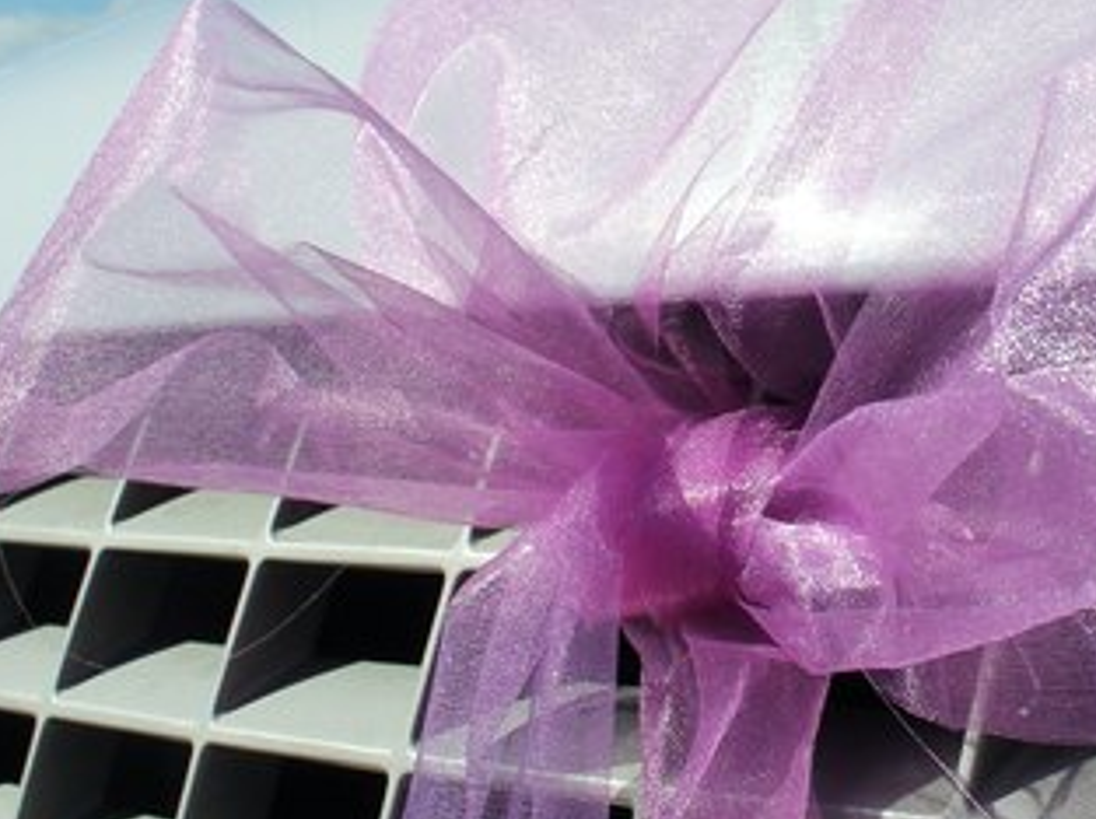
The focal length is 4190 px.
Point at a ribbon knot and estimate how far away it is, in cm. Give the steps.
Location: (695, 516)
Endpoints: (628, 621), (758, 407)
Size in the image = sqrt((758 - 628)**2 + (621 - 407)**2) = 250 px
True size ~ 5.5 cm
Distance = focal length * true size / size in the image = 4190 * 5.5 / 250 = 92.2 cm
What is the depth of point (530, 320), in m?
0.952
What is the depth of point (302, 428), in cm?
96.0
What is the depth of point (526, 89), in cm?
102.0
